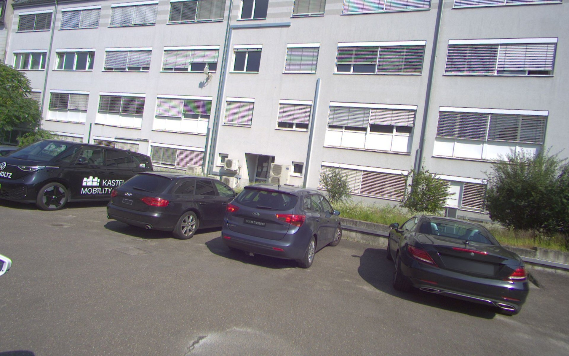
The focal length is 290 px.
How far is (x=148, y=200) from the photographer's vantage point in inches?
236

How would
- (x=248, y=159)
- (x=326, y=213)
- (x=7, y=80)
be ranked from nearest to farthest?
(x=326, y=213)
(x=248, y=159)
(x=7, y=80)

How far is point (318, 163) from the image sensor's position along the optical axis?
1554cm

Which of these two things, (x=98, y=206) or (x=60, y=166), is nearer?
(x=60, y=166)

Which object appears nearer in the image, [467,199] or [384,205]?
[384,205]

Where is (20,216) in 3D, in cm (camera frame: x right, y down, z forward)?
(-606, 67, 667)

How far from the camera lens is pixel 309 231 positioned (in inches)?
208

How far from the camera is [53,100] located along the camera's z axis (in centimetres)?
2280

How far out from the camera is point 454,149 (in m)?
13.6

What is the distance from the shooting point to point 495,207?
9720 mm

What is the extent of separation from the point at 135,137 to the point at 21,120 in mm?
7223

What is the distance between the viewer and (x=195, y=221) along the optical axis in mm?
6800

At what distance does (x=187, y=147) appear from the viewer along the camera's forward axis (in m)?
18.3

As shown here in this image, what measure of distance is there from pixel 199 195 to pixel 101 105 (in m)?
18.9

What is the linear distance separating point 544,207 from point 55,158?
1425 cm

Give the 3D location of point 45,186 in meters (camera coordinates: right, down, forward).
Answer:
(-6.16, 0.02, 7.50)

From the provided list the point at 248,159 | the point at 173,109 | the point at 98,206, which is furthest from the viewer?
the point at 173,109

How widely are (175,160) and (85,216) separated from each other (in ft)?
37.3

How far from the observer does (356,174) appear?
14939mm

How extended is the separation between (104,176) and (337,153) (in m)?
10.4

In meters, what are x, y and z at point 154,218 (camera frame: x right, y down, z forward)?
(-2.64, 0.63, 5.88)

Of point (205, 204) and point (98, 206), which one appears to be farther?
point (98, 206)

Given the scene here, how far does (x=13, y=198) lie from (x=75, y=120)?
1796 cm
